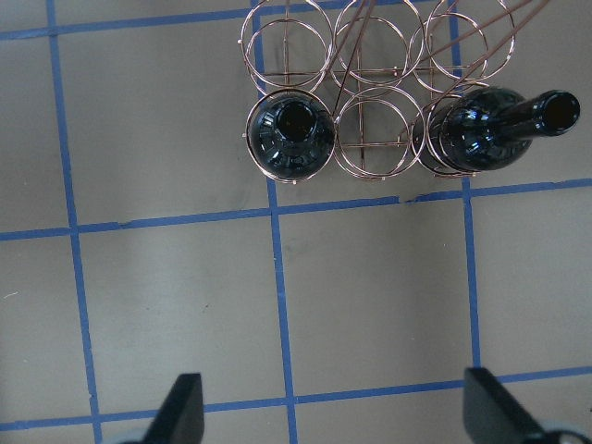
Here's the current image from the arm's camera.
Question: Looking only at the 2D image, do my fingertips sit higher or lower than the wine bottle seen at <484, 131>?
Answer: Lower.

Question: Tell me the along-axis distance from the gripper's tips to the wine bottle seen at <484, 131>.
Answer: 19.8 cm.

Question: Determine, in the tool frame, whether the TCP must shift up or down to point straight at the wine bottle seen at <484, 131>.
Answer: Up.

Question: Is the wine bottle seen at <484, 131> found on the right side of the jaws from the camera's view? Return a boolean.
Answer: True

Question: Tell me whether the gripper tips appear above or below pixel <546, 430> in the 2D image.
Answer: Above.

